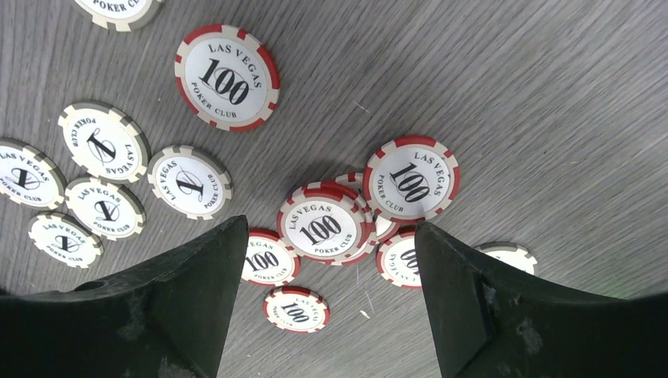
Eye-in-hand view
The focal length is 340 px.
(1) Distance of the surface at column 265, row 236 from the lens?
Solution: 17.0 centimetres
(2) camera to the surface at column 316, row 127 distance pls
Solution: 13.7 centimetres
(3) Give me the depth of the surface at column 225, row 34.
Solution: 11.8 centimetres
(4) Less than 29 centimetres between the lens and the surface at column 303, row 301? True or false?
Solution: true
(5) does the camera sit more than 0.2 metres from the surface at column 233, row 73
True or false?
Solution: false
